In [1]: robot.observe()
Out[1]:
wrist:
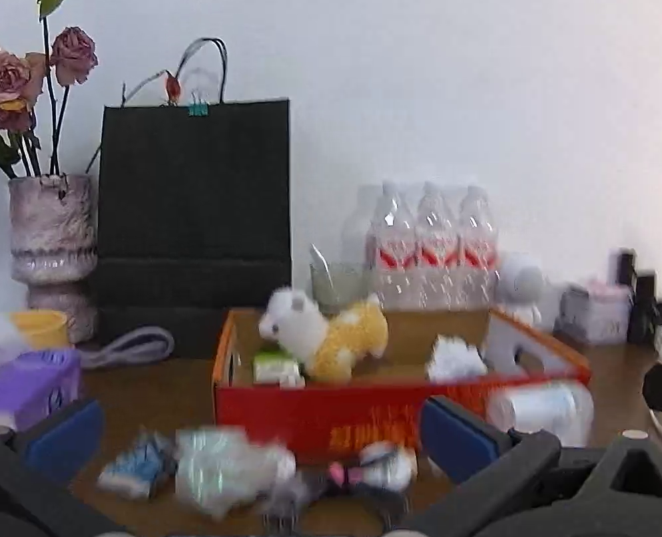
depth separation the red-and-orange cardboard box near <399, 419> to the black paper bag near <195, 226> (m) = 0.231
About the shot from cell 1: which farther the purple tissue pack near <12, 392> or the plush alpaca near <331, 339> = plush alpaca
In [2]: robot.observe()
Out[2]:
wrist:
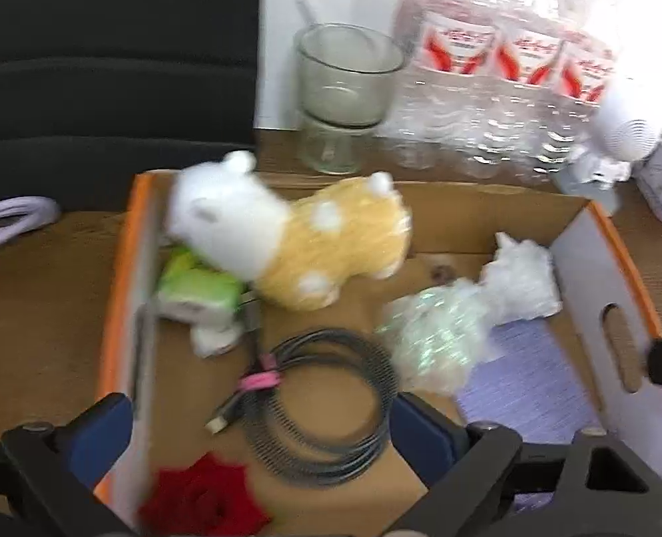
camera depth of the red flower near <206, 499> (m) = 0.220
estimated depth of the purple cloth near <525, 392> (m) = 0.311
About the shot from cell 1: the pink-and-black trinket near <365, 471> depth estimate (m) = 0.345
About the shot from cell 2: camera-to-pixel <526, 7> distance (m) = 0.338
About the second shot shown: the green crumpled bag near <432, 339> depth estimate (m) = 0.266
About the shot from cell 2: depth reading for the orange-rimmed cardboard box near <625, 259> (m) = 0.317
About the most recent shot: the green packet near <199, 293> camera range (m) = 0.291
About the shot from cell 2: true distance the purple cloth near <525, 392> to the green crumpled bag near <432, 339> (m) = 0.100
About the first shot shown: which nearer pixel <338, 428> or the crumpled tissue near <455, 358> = pixel <338, 428>
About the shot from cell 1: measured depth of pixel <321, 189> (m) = 0.726
